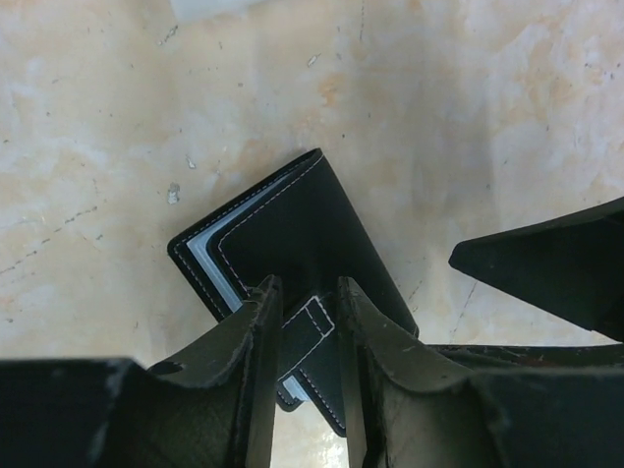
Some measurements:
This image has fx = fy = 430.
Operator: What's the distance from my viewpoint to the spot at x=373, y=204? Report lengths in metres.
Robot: 0.21 metres
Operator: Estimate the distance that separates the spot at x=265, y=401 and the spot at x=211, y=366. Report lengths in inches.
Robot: 2 inches
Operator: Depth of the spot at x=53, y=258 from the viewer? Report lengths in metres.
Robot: 0.17 metres
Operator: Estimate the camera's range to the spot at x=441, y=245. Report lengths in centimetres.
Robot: 23 centimetres
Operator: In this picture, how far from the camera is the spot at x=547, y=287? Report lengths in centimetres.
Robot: 19 centimetres
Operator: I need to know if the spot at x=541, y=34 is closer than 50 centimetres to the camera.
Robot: yes
